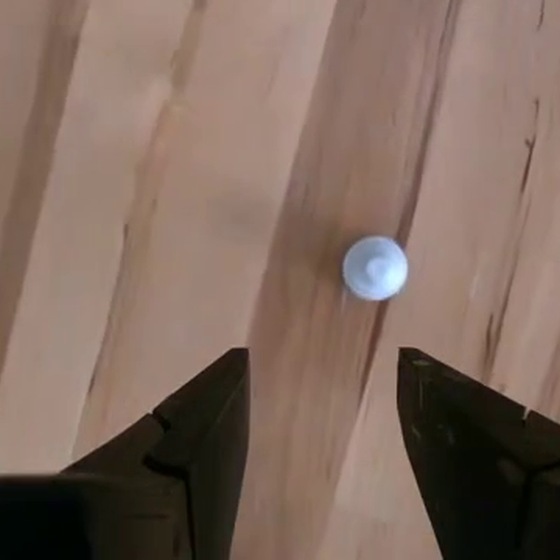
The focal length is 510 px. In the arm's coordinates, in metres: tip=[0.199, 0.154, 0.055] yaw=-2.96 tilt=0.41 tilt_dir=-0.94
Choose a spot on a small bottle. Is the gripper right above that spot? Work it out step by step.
Small bottle: at (374, 266)
Going straight down, the gripper lands at: (345, 337)
Offset right in the picture ≈ 0.009 m
Offset up in the picture ≈ 0.023 m
Picture right, in the arm's axes = (cos(yaw), sin(yaw)) = (cos(-2.96), sin(-2.96)) = (-0.984, -0.181)
Picture up, in the arm's axes = (-sin(yaw), cos(yaw)) = (0.181, -0.984)
Move = offset right × picture right + offset up × picture up = 0.009 × (-0.984, -0.181) + 0.023 × (0.181, -0.984) = (-0.005, -0.024) m
Target = tip + move = (0.199, 0.154) + (-0.005, -0.024) = (0.194, 0.130) m
Length of the move = √((-0.005)² + (-0.024)²) = 0.025 m
Lined up (within 0.02 m)? 0.025 ≥ 0.02, so no
